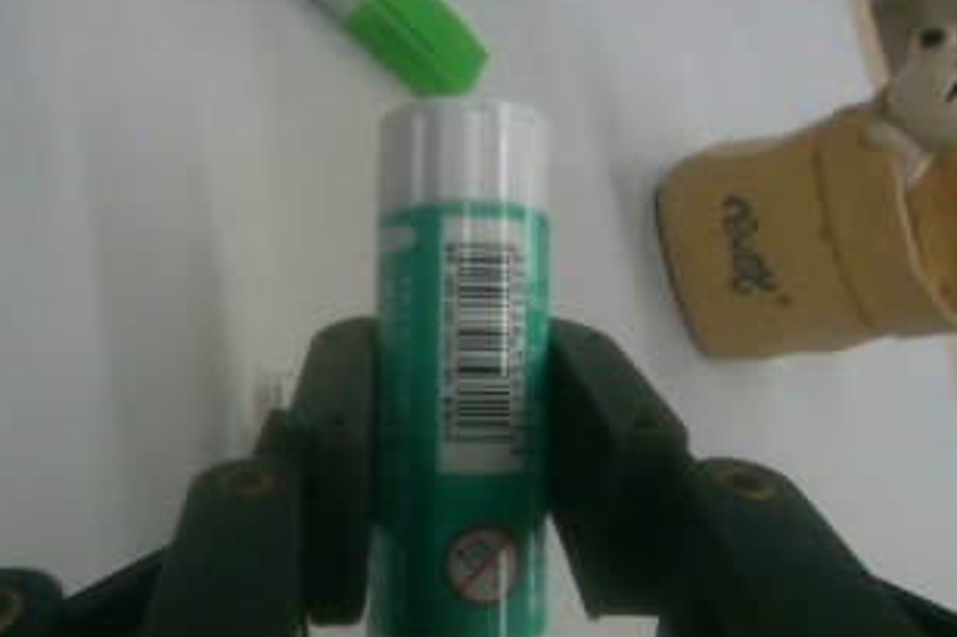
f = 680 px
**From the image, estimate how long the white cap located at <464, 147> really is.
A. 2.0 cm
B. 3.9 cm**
A

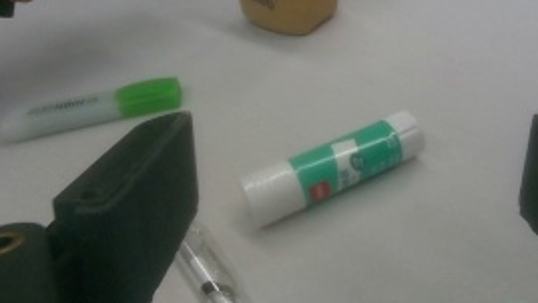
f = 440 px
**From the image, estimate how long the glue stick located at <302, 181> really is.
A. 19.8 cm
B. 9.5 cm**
B

